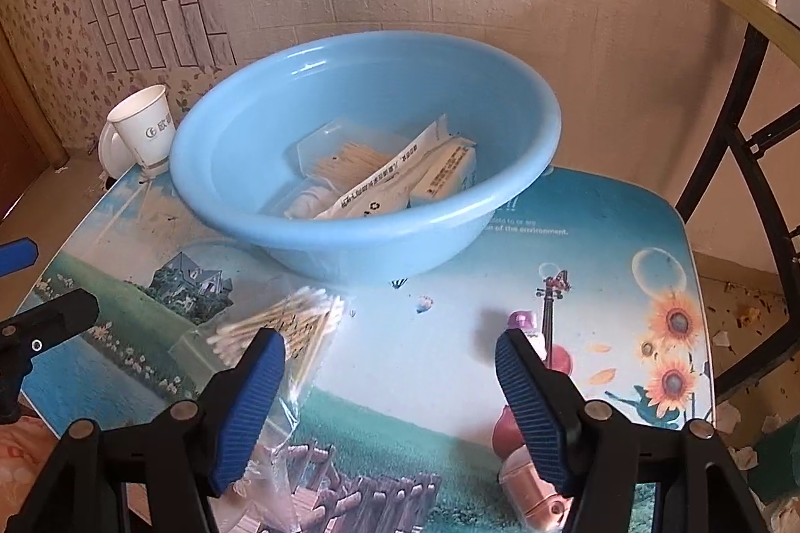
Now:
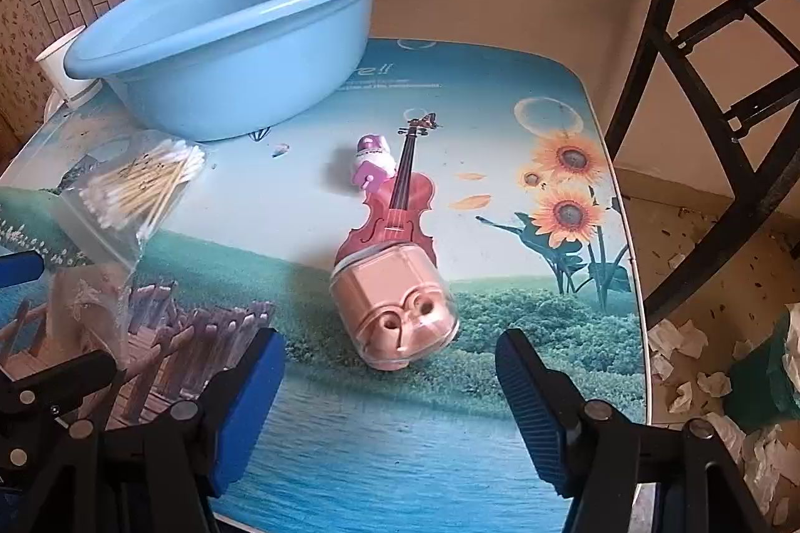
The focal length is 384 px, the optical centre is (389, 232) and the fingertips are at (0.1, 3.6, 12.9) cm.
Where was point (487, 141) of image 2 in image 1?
[611, 306]
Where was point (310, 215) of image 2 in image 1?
[465, 387]
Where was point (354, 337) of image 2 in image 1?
[523, 515]
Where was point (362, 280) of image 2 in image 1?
[536, 476]
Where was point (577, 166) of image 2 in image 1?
[681, 331]
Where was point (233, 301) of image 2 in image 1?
[399, 471]
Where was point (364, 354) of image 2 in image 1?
[531, 528]
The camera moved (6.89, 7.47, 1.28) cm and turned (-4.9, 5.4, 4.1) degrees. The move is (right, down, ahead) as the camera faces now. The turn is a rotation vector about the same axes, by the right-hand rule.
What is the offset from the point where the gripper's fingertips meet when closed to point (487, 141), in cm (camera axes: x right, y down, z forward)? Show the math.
Match in image 1: (611, 306)
Lens distortion: too large to triangulate
Estimated depth ≈ 22.3 cm
Right of the camera ≈ 5.9 cm
Down from the camera ≈ -5.5 cm
From the fingertips = (right, down, depth) - fingertips = (5.9, -5.5, 22.3) - (0.1, 3.6, 12.9) = (5.8, -9.1, 9.4) cm
Between the fingers? no
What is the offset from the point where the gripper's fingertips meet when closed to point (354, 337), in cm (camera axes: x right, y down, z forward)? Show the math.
Match in image 1: (523, 515)
Lens distortion: too large to triangulate
Estimated depth ≈ 13.3 cm
Right of the camera ≈ -1.3 cm
Down from the camera ≈ 3.8 cm
From the fingertips = (right, down, depth) - fingertips = (-1.3, 3.8, 13.3) - (0.1, 3.6, 12.9) = (-1.4, 0.2, 0.4) cm
Between the fingers? yes
